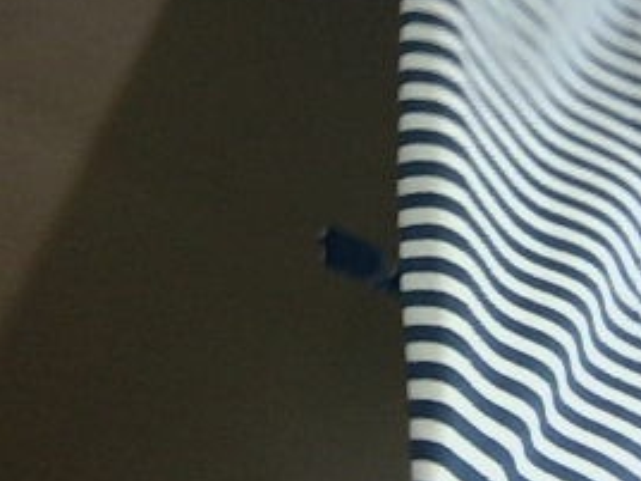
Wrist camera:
> Where along the depth axis is point (151, 398), counting from the camera? Use a full sentence.
The camera is separated from point (151, 398) by 28.8 cm.
> How far back from the lens is point (173, 326)? Use a full sentence.
From where the picture was taken, point (173, 326) is about 28.8 cm away.
> What is the distance between the camera and point (204, 436)? Use a full sentence.
In camera coordinates, point (204, 436) has a depth of 29.3 cm.
> Which one is more distant from the lens: point (546, 321) or point (261, 204)? Use a full sentence.
Ranking point (546, 321) and point (261, 204) by depth, the farther comes out as point (261, 204).
> how far is point (204, 436) from point (333, 400) in real life
Use a full sentence.
distance from point (333, 400) to point (204, 436) is roughly 3.5 cm
> Find the depth of point (273, 455). Use a full sentence.
The depth of point (273, 455) is 29.9 cm.
> Range to point (333, 400)? Use a full sentence.
As far as I can tell, point (333, 400) is 30.1 cm from the camera.
